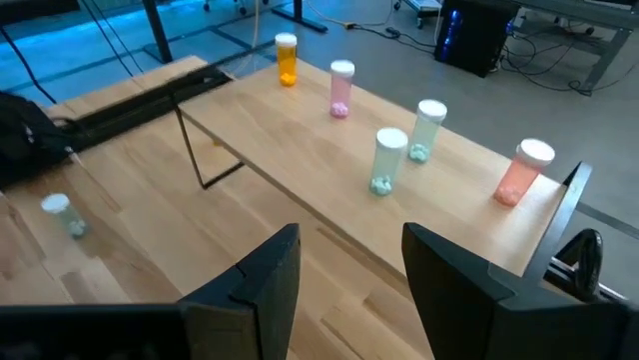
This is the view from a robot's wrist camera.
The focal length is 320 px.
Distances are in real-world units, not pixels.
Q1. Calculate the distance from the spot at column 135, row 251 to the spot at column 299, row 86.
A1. around 30.9 centimetres

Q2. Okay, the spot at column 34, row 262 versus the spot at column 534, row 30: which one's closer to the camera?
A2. the spot at column 34, row 262

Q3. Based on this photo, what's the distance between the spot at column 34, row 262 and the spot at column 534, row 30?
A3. around 382.2 centimetres

